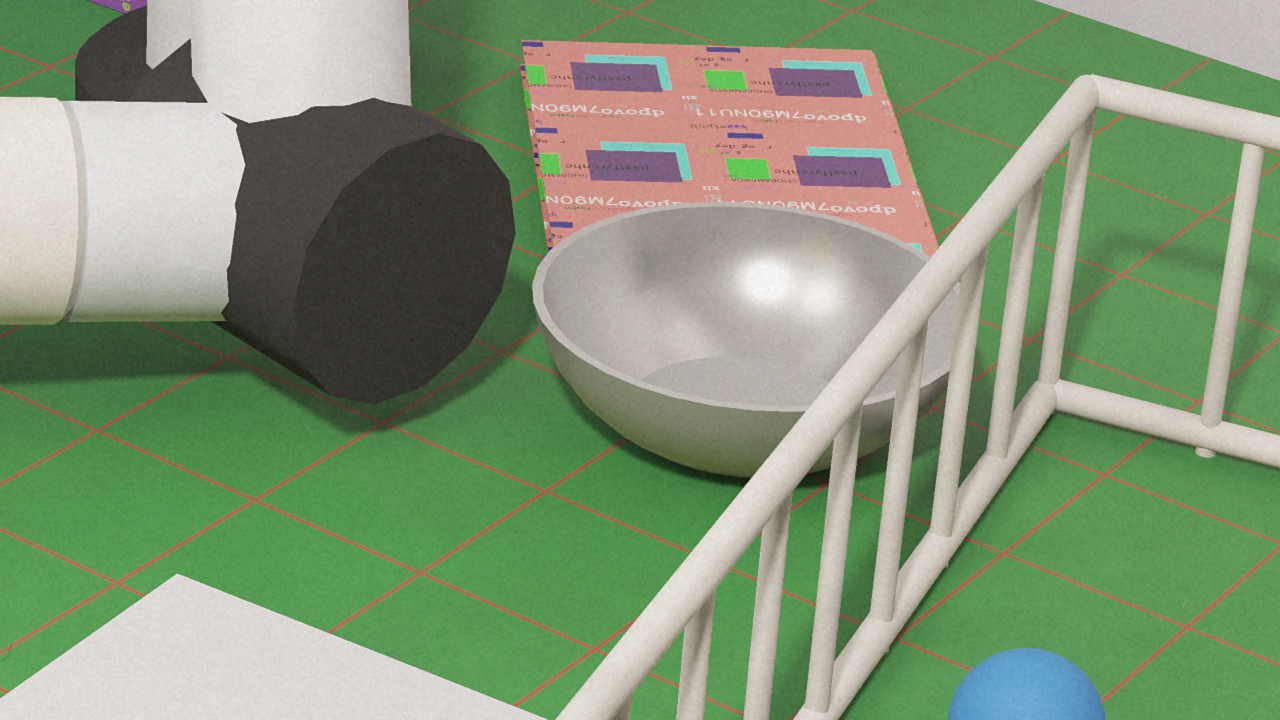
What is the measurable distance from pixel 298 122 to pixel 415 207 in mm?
40

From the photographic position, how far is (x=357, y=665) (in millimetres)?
1026

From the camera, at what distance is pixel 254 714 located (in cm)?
100.4

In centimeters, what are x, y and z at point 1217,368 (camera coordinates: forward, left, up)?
(118.7, -16.7, -0.2)

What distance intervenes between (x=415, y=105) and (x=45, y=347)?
20.9 cm

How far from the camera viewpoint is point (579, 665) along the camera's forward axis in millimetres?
1079

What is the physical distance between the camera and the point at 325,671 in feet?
3.356

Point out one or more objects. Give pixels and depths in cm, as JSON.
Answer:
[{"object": "bowl", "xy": [728, 325], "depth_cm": 122.9}]

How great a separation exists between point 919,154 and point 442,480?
0.909 ft

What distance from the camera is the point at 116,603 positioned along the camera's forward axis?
1.089 meters

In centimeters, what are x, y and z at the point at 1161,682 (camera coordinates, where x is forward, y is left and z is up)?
(109.2, -13.9, -8.6)

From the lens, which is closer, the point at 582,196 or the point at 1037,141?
the point at 1037,141

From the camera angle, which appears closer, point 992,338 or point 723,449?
point 723,449

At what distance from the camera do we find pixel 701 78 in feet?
4.540

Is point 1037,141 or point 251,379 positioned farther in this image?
point 251,379

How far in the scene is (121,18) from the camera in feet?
4.372

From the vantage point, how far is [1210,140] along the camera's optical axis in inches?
54.87

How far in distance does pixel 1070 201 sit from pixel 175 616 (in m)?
0.301
